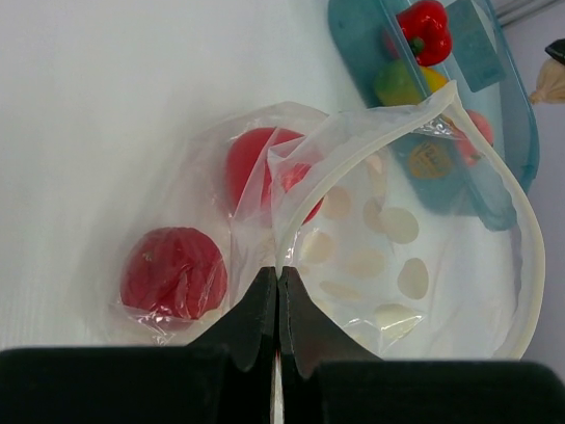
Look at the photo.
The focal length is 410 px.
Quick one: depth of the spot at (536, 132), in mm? Its depth is about 573 millimeters.
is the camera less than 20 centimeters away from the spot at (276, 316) yes
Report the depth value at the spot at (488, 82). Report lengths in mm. Around 575 millimeters.
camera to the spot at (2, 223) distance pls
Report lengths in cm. Roughly 23 centimeters.
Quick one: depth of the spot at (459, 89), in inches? It's roughly 23 inches from the lens.
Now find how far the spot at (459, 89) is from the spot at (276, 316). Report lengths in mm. 595 millimeters or so.
